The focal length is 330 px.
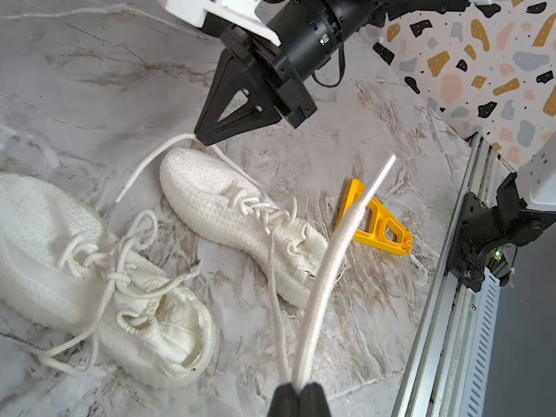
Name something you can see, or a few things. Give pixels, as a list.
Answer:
- lace (323,273)

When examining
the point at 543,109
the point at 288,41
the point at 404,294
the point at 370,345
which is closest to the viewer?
the point at 288,41

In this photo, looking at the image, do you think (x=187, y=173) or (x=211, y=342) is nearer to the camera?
(x=211, y=342)

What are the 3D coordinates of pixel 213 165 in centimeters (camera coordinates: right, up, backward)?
(-7.3, 4.5, -38.8)

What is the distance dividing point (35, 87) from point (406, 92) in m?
0.64

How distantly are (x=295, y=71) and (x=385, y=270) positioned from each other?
1.033 ft

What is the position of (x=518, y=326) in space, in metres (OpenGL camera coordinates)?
(0.420, -0.193, -0.553)

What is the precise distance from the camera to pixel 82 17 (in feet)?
1.46

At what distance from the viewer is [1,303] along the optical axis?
0.960 ft

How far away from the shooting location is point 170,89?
45.4 centimetres

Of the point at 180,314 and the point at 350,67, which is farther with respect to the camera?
the point at 350,67

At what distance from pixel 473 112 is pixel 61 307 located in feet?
2.73

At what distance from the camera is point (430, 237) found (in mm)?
553

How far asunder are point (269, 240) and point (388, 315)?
0.683 ft

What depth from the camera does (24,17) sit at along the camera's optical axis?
411mm

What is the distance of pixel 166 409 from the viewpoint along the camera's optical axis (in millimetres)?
306

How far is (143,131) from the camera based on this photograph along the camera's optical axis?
41.3 cm

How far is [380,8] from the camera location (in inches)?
11.32
